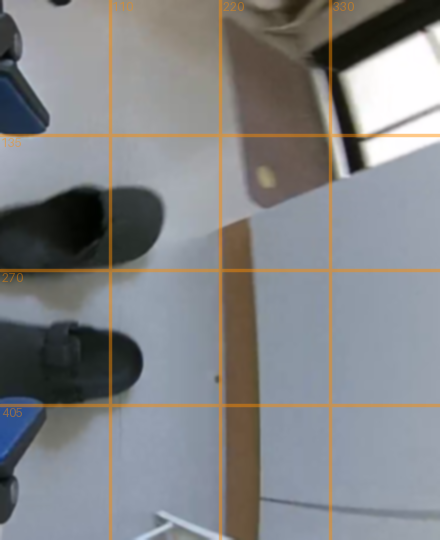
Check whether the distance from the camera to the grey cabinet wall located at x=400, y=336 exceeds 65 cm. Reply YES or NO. NO
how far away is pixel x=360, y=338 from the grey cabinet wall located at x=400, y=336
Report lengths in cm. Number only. 5.7
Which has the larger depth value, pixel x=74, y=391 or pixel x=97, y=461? pixel x=97, y=461
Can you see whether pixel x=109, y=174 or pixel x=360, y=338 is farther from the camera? pixel x=109, y=174
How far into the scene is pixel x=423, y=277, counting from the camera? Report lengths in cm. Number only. 48.4
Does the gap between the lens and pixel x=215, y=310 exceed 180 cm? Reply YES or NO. NO
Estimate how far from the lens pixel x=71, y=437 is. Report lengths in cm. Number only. 51.5
